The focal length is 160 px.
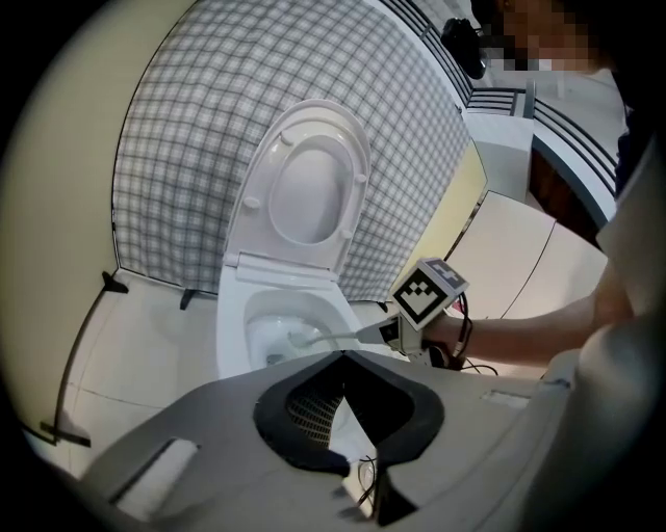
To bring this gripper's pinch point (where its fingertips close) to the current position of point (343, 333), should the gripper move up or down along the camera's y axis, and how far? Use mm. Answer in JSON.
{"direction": "down", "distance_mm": 124}

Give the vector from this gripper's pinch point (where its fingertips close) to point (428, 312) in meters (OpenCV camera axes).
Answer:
(0.101, 0.000, 0.057)

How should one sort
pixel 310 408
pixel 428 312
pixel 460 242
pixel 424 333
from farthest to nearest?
pixel 460 242, pixel 424 333, pixel 428 312, pixel 310 408

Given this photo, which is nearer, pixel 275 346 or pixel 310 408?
pixel 310 408

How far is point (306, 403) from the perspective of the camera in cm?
6.6

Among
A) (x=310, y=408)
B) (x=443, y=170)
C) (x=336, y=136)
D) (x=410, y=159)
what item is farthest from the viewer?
(x=443, y=170)

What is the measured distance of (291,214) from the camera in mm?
458

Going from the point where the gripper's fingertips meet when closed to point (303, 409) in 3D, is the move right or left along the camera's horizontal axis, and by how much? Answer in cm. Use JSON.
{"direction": "left", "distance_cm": 2.5}

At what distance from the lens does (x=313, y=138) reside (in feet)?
1.14

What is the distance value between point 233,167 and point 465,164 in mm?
1664

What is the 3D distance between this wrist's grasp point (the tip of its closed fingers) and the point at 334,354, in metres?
0.02

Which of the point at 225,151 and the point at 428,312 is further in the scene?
the point at 225,151

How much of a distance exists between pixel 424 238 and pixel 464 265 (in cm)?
79.9

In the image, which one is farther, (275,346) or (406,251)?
(406,251)

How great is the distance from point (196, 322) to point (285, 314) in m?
0.50

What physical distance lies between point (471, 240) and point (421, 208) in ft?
3.41

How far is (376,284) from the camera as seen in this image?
125.6 centimetres

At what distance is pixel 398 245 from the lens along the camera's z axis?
1118mm

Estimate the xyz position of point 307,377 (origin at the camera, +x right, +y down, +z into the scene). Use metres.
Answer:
(-0.014, 0.056, 0.070)

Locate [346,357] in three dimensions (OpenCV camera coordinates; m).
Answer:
(0.007, 0.061, 0.097)

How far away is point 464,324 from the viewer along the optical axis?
6.68 inches

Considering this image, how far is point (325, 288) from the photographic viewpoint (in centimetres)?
50.0

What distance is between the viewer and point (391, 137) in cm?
64.7

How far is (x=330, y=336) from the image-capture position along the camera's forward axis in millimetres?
442

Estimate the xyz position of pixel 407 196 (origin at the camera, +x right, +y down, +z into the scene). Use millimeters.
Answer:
(454, -449, 904)

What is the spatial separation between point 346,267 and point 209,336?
0.82 metres

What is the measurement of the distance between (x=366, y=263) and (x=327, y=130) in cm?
83.2
